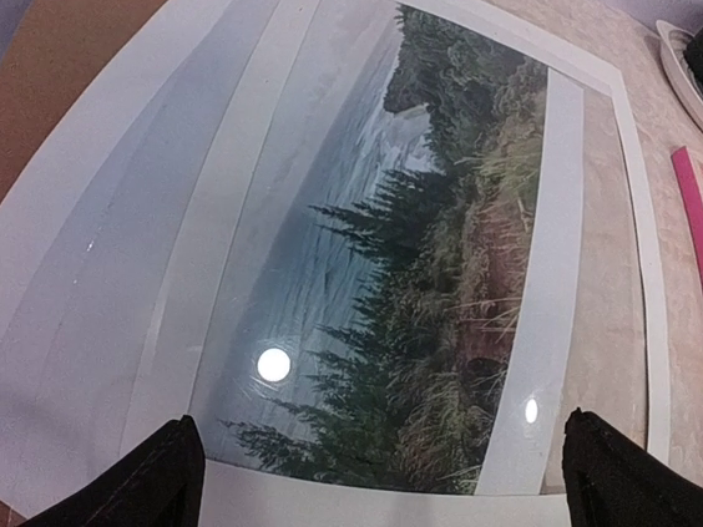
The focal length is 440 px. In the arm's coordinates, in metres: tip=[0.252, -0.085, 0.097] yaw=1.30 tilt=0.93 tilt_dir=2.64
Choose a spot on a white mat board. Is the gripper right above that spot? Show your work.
White mat board: pixel (554, 216)
Where the gripper would land: (320, 435)
Offset right in the image ~ 0.138 m
Offset up in the image ~ 0.118 m
Image right, in the arm's axes = (cos(yaw), sin(yaw)) = (cos(1.30), sin(1.30)) = (0.267, 0.964)
Image up, in the arm's axes = (-sin(yaw), cos(yaw)) = (-0.964, 0.267)
Move = offset right * image right + offset up * image up = 0.138 * (0.267, 0.964) + 0.118 * (-0.964, 0.267) = (-0.077, 0.165) m
New position = tip + move = (0.252, -0.085) + (-0.077, 0.165) = (0.175, 0.080) m
Distance to move = sqrt((-0.077)**2 + 0.165**2) = 0.182 m
Lined up (within 0.02 m)? 0.182 >= 0.02, so no
